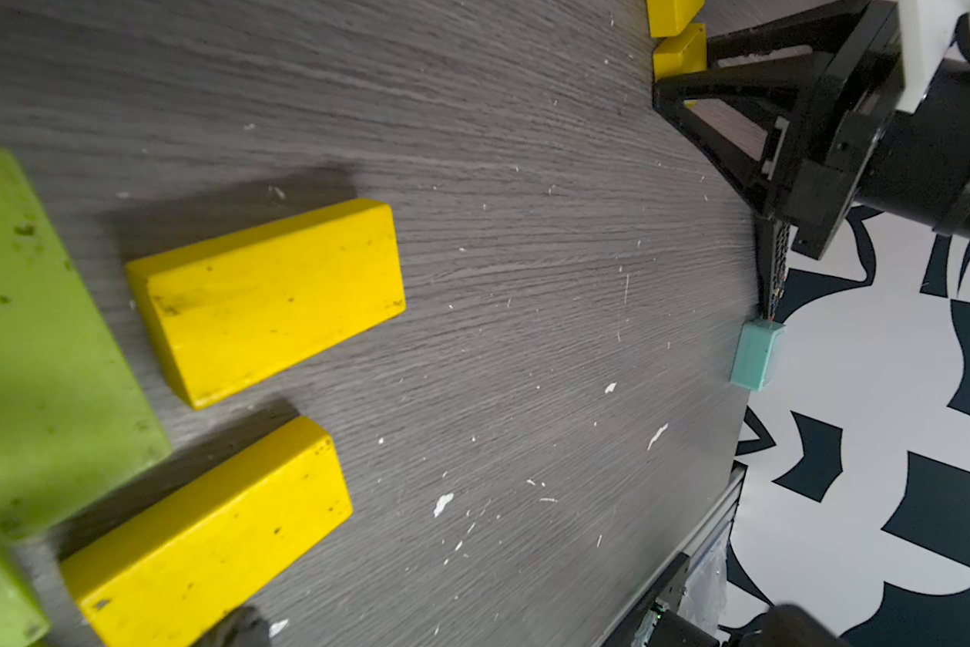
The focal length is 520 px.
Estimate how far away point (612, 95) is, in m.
0.235
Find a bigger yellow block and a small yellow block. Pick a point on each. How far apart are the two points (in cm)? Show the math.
Bigger yellow block: at (679, 5), depth ≈ 23.2 cm
Small yellow block: at (155, 583), depth ≈ 11.6 cm
Difference in the image plane ≈ 24.8 cm
Depth difference = 23.2 - 11.6 = 11.6 cm
Straight-line distance = sqrt(difference in the image plane^2 + depth difference^2) = sqrt(24.8^2 + 11.6^2) = 27.4 cm
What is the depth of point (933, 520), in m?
0.582
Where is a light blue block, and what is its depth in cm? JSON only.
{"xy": [761, 335], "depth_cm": 50.9}
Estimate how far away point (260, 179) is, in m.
0.125
